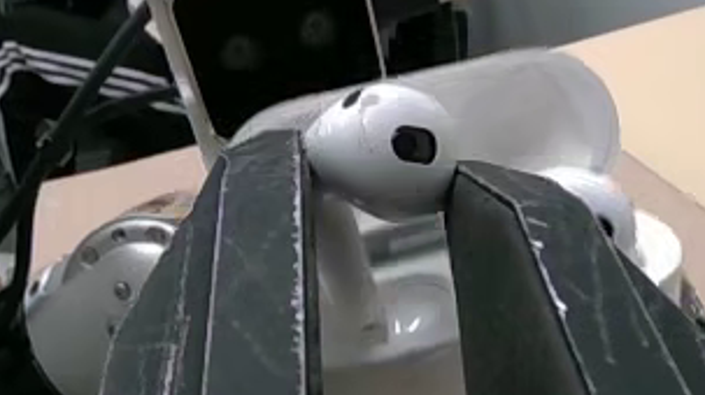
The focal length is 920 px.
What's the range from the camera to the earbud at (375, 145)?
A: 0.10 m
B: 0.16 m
A

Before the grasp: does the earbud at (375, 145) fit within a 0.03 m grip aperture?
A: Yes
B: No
A

